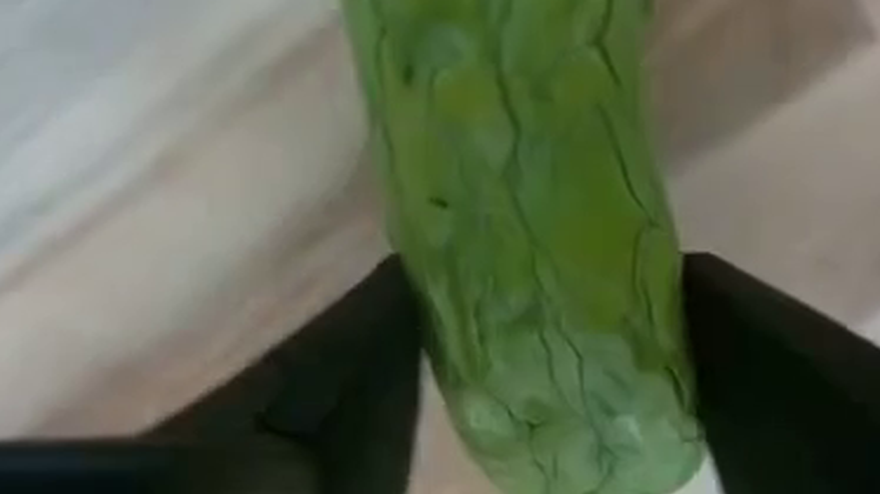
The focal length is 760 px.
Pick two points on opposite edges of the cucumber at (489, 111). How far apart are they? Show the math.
Actual size ≈ 3.3 cm
Endpoints: (373, 135), (640, 81)
Size in the image = √((640 − 373)² + (135 − 81)²) = 272 px
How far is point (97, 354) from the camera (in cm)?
12.9
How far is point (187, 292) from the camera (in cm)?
12.7
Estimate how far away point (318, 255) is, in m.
0.13
